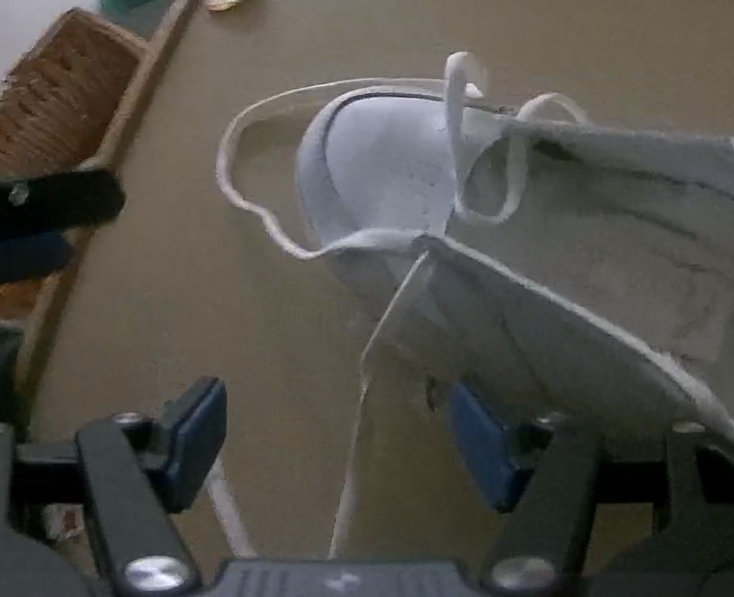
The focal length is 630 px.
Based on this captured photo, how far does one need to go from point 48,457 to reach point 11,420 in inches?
8.41

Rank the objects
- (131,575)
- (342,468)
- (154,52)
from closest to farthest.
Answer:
(131,575) < (342,468) < (154,52)

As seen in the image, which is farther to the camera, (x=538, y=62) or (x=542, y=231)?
(x=538, y=62)

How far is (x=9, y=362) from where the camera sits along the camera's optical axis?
268 mm

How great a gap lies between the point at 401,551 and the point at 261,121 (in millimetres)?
200

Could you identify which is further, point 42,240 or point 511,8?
point 511,8

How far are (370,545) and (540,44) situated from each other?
0.227 m

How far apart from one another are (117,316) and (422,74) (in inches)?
7.03

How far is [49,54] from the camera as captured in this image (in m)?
0.764

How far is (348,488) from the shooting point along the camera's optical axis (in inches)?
8.79

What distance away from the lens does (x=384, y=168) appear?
19.6cm

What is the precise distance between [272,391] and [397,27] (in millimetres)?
183

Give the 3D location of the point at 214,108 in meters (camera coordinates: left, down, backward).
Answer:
(0.076, -0.093, -0.295)

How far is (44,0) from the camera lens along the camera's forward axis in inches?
44.12

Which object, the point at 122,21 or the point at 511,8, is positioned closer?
the point at 511,8

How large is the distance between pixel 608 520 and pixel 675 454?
132 millimetres

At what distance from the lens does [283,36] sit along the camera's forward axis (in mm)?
301

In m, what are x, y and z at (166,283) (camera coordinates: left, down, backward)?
(0.089, -0.006, -0.269)

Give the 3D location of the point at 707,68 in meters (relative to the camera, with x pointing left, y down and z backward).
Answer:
(-0.160, -0.102, -0.245)

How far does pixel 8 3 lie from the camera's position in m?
1.156

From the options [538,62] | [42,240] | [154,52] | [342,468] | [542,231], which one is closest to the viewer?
[42,240]

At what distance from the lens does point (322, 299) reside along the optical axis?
0.822ft

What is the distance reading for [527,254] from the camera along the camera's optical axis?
18.4cm
